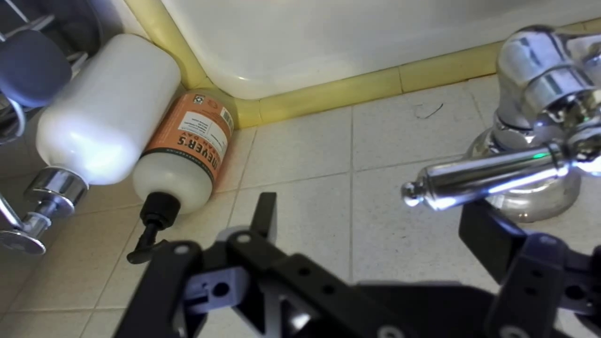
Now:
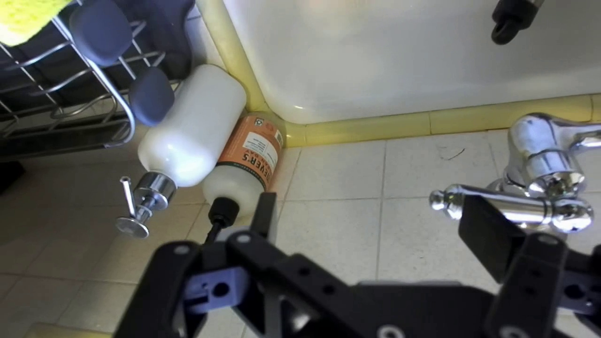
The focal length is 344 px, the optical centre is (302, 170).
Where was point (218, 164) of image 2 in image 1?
[146, 152]
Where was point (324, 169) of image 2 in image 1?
[283, 147]
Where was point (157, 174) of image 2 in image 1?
[56, 171]
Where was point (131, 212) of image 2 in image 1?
[13, 222]
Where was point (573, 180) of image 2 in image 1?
[596, 99]
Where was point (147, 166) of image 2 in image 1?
[47, 160]
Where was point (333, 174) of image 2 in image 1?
[293, 151]
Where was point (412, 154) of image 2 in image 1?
[384, 117]
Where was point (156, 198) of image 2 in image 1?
[57, 201]
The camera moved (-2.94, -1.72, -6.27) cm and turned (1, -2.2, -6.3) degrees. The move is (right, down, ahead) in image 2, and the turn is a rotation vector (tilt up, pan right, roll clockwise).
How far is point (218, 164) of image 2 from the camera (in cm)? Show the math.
Match in image 1: (146, 152)
Lens distortion: small
Without the rotation = (146, 152) rotated by (-1, 2.2, 6.3) degrees = (164, 142)
Shift in x = 164 − 218 = -54 px
Pixels from centre = 164 − 302 = -138 px
Depth = (focal length × move right − pixels from centre × move ahead) / shift = (344 × (-2.94) − (-138) × (-6.27)) / (-54) = (-1011.36 − 865.26) / (-54) = -1876.62 / (-54) = 34.8 cm
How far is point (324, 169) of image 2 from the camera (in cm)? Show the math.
Match in image 1: (283, 147)
Lens distortion: small
Without the rotation = (283, 147) rotated by (-1, 2.2, 6.3) degrees = (299, 152)
Shift in x = 299 − 324 = -25 px
Pixels from centre = 299 − 302 = -3 px
Depth = (focal length × move right − pixels from centre × move ahead) / shift = (344 × (-2.94) − (-3) × (-6.27)) / (-25) = (-1011.36 − 18.81) / (-25) = -1030.17 / (-25) = 41.2 cm
